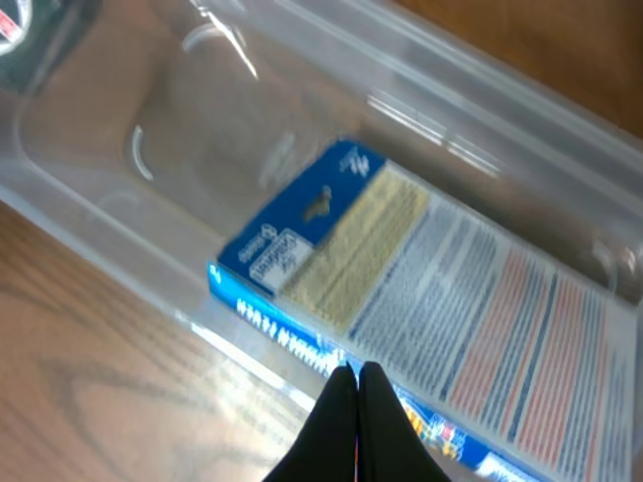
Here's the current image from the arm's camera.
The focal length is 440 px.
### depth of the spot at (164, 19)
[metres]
around 0.266m

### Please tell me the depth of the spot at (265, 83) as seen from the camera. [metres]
around 0.254m

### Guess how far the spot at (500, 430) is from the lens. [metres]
around 0.154m

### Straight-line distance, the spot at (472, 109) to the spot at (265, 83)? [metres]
around 0.118m

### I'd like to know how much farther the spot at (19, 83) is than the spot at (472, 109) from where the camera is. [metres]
around 0.045m

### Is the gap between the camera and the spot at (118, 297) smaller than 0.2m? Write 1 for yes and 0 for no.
0

